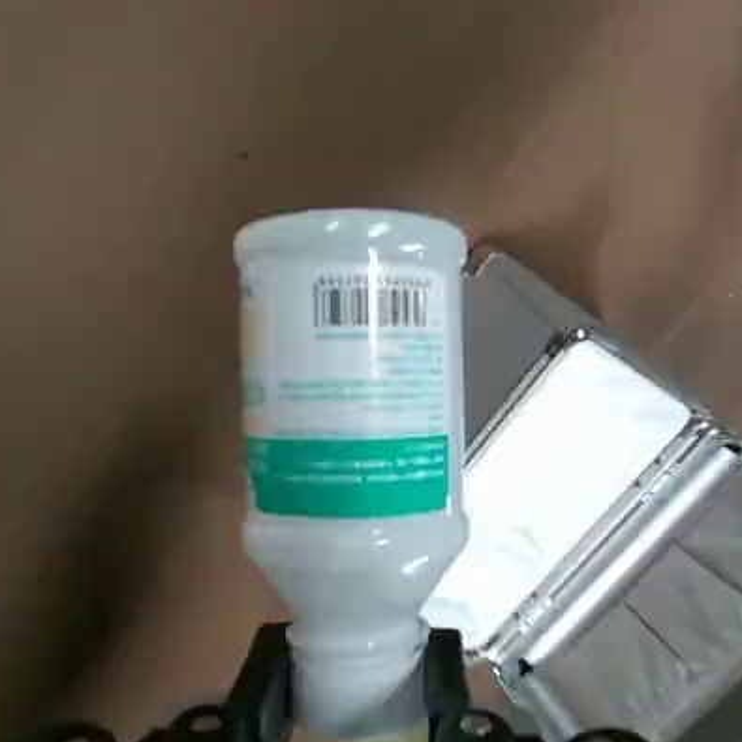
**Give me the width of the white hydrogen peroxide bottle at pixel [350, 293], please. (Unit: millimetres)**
39 millimetres.

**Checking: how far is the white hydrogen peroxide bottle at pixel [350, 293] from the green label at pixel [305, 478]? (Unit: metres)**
0.033 metres.

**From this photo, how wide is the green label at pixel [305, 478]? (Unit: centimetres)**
1.3 centimetres.

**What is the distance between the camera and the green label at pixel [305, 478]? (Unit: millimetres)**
126 millimetres.

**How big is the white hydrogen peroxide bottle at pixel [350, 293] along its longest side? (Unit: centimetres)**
9.5 centimetres.

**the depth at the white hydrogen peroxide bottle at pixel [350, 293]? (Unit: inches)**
4.9 inches.

